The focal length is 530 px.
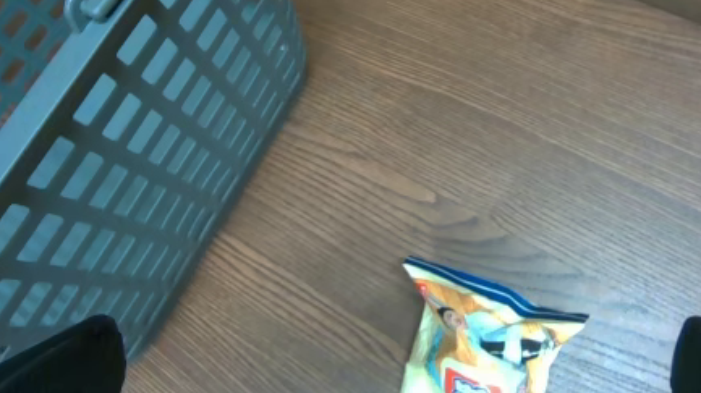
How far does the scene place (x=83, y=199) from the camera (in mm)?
287

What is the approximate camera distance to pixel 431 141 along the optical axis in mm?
468

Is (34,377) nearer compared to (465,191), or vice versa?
(34,377)

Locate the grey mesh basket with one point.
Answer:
(47, 80)

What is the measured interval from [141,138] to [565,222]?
0.324 m

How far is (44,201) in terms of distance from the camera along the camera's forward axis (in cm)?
26.4

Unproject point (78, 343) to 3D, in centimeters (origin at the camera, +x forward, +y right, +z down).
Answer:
(8.8, -4.3, 2.3)

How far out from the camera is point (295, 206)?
478 millimetres

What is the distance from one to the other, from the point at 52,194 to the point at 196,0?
0.125 meters

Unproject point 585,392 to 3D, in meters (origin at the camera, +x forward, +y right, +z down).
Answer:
(0.391, 0.177, 0.147)

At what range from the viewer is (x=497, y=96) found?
0.466 meters

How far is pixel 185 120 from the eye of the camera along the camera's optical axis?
1.095 ft

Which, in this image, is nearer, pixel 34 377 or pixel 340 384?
pixel 34 377

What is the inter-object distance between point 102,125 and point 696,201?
16.92 inches

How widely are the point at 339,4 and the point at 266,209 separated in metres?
0.221

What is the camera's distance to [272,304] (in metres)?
0.460

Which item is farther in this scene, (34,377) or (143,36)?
(143,36)

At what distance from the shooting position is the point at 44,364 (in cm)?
8.1
